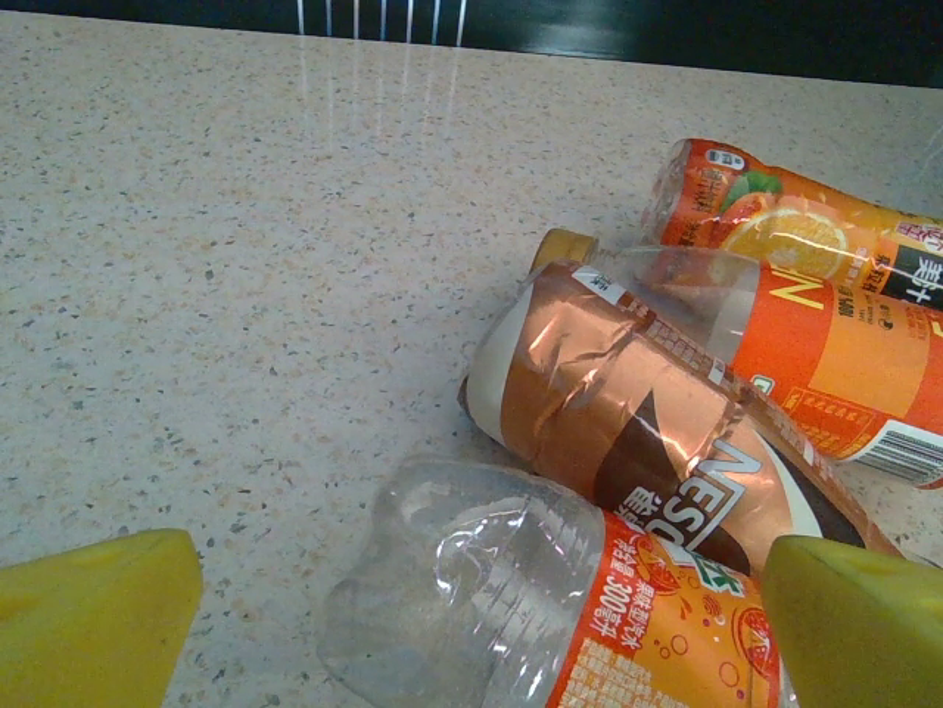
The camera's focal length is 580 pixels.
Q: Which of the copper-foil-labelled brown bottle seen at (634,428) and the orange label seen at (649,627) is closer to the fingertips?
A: The orange label is nearer.
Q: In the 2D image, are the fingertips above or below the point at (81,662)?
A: In the 2D image, the fingertips are above the point at (81,662).
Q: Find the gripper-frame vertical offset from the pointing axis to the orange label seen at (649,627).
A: Move 0.9 inches down.
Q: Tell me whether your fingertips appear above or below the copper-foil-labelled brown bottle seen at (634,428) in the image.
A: The fingertips appear below the copper-foil-labelled brown bottle seen at (634,428) in the image.
